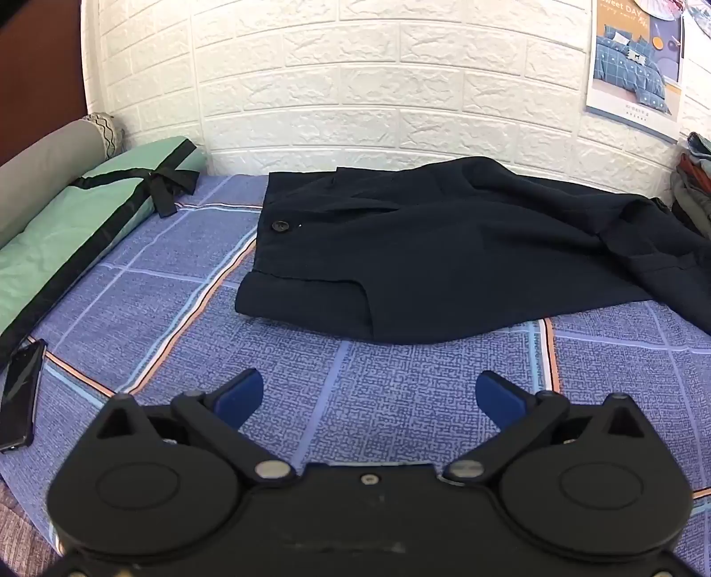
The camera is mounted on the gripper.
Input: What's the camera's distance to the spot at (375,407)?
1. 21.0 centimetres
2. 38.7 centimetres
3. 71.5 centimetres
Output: 1
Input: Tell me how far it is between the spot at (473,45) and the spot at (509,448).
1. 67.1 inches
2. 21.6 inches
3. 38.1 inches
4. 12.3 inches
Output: 2
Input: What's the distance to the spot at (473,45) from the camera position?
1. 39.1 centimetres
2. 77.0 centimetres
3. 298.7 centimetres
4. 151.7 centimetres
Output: 1
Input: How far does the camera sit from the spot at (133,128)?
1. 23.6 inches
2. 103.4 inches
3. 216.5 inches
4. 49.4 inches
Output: 1
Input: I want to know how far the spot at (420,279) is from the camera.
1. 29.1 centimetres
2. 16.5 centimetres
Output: 1
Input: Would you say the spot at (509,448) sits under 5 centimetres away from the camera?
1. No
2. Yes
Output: 1
